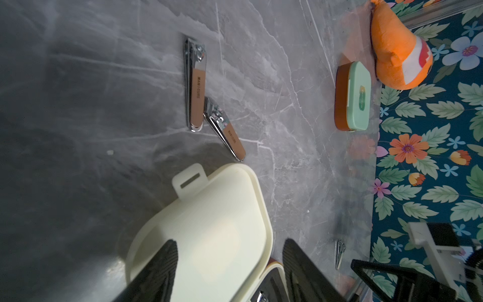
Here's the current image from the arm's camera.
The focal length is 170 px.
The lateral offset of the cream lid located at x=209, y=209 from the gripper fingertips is 18 millimetres left.
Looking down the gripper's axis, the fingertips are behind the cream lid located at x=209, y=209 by 32 millimetres.
